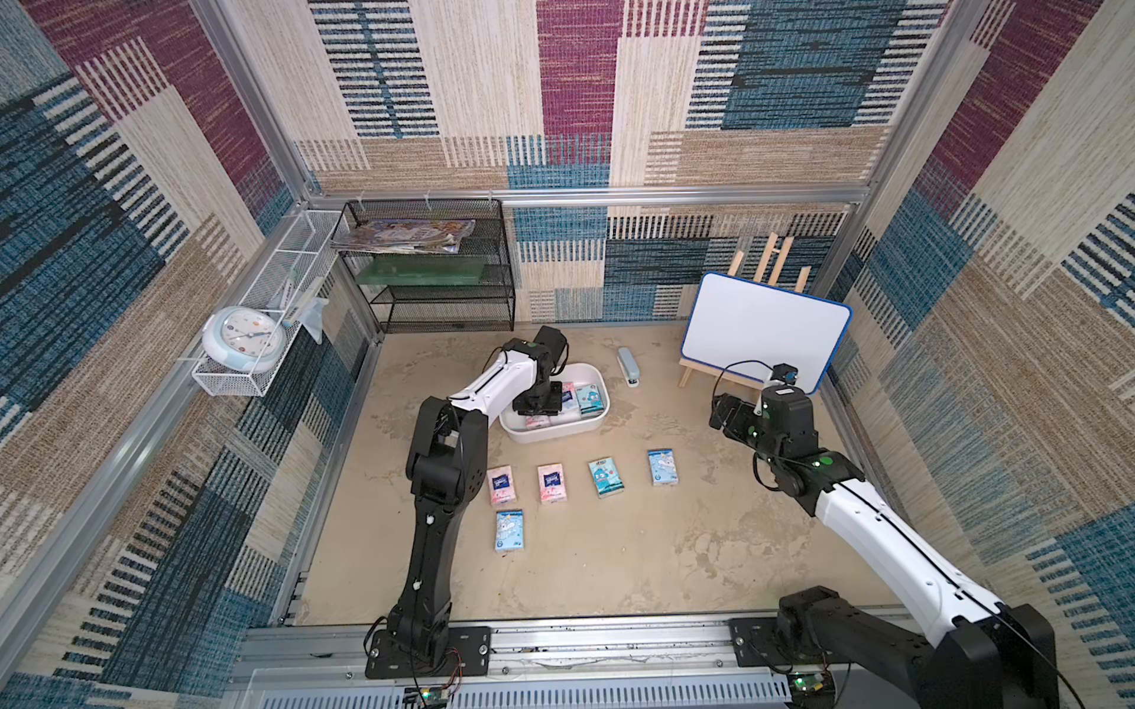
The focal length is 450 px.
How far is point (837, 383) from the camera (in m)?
1.132
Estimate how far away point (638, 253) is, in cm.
110.7
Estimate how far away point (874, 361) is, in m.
0.990
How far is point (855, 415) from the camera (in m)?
1.063
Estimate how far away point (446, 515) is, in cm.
59.9
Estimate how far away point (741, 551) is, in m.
0.856
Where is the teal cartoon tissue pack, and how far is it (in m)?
(606, 480), 0.916 m
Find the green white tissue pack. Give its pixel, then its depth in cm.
(589, 397), 104.2 cm
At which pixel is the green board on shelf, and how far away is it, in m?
(382, 269), 1.005 m
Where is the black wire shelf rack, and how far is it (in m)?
(488, 306), 1.214 m
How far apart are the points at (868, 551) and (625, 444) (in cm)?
55.8
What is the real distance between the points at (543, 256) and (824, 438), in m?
0.778
